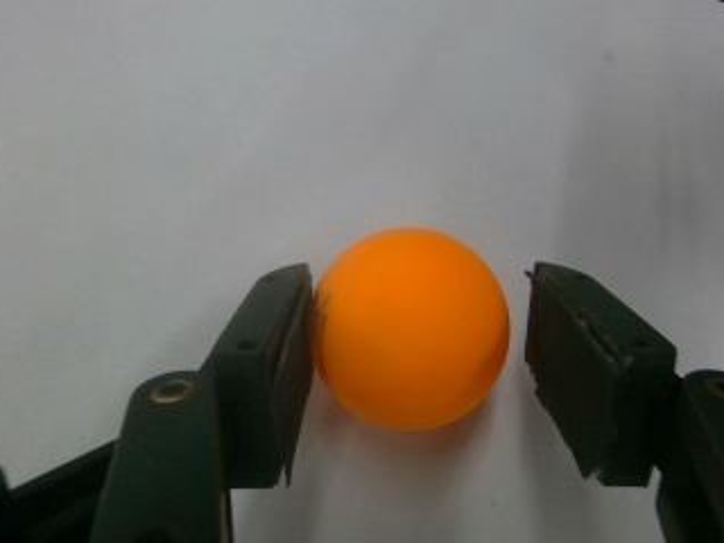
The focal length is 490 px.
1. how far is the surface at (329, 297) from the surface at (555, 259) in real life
8.7 cm
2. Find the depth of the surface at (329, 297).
7.8 cm
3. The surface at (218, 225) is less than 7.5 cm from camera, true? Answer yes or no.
no
